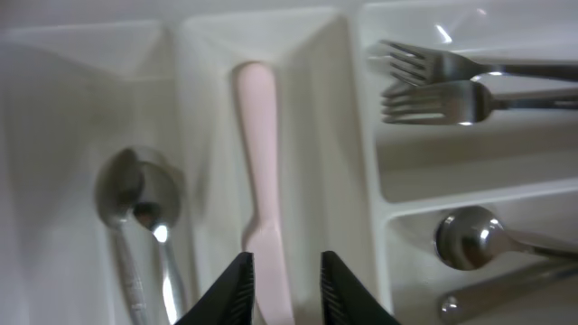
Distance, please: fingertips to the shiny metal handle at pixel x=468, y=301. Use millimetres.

About 158 millimetres straight-line.

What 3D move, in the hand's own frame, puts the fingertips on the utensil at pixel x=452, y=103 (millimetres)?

It needs 99 millimetres right, 27 millimetres up and 104 millimetres forward.

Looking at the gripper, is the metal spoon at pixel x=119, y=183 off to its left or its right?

Left!

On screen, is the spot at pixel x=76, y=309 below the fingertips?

Yes.

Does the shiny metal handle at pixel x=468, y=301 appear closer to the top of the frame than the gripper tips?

No.

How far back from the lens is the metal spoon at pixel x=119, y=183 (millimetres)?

171 millimetres from the camera.

